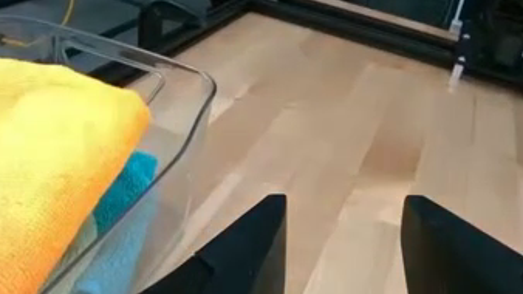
1. How far do the fingertips need to slide left or right to match up with the teal blue towel near (102, 287)? Roughly is fine. Tell me briefly.
11 cm left or so.
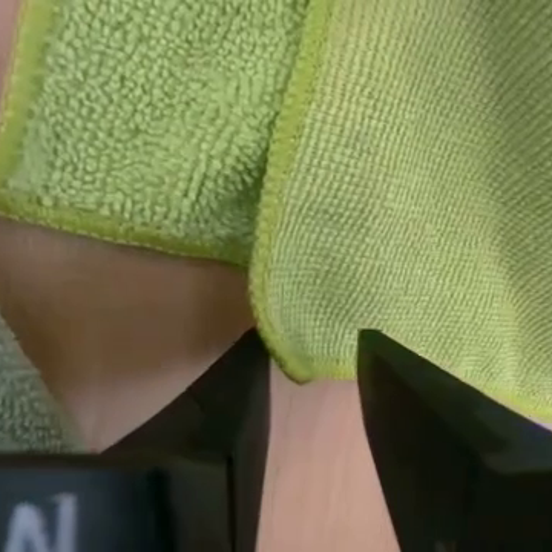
2. How far do the fingertips need to slide left or right to match up with the cloth near (496, 209)? Roughly is fine. Tell me briefly.
5 cm right or so.
